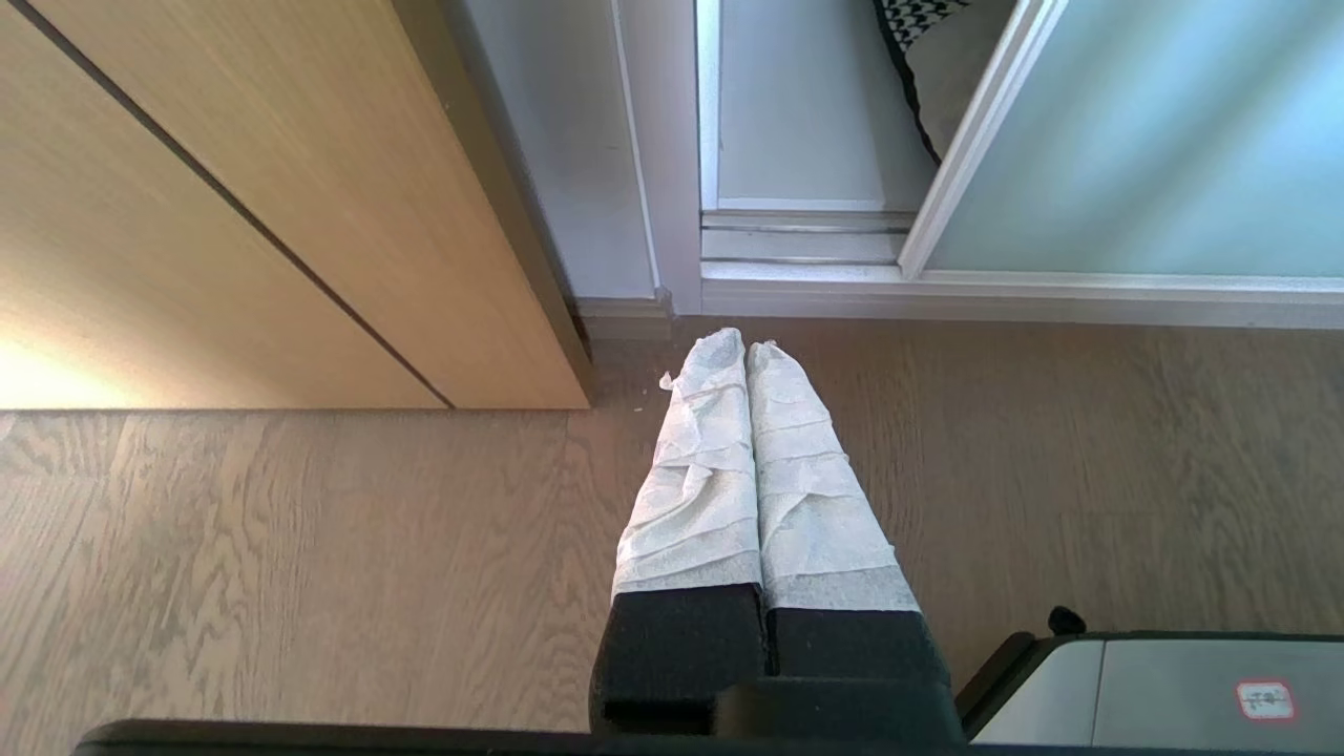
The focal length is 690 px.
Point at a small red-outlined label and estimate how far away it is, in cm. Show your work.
Position in the image: (1264, 697)
Endpoints: (1238, 701), (1293, 701)
Apparent size = 1293 − 1238 = 55 px
Actual size ≈ 3.3 cm
Depth = focal length × actual size / apparent size = 690 × 3.3 / 55 = 41.4 cm
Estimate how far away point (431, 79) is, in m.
0.326
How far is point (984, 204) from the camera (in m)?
0.635
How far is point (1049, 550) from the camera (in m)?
0.716
